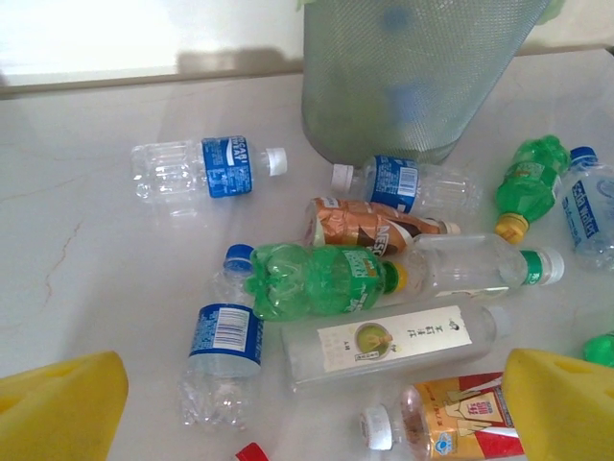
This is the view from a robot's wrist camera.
If the green bottle seen at (322, 280) got shoved away from the blue-labelled bottle seen at (223, 346), would it move to the right from the camera's view?

yes

If the picture were mirrored horizontally, on which side of the green bottle seen at (322, 280) would the blue-labelled bottle seen at (223, 346) show up, right or left?

right

